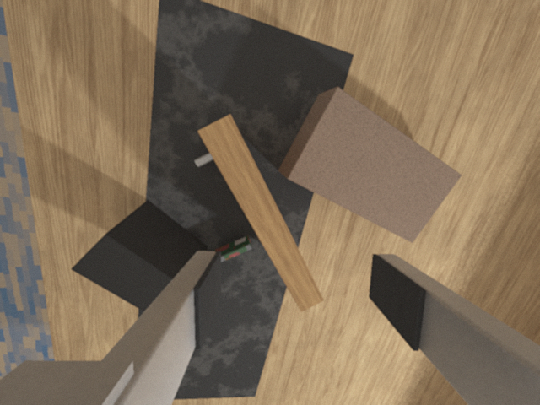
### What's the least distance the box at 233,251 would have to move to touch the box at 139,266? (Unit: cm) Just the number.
0.8

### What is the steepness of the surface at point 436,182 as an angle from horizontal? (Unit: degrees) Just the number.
0

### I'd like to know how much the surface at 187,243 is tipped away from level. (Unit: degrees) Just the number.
90

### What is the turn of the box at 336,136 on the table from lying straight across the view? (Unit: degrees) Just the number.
28

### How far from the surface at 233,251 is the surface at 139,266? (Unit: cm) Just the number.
11.6

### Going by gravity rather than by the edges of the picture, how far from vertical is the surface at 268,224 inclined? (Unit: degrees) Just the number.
90

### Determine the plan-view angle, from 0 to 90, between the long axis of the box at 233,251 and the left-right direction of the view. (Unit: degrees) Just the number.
21

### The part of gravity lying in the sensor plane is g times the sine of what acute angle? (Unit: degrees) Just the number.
20

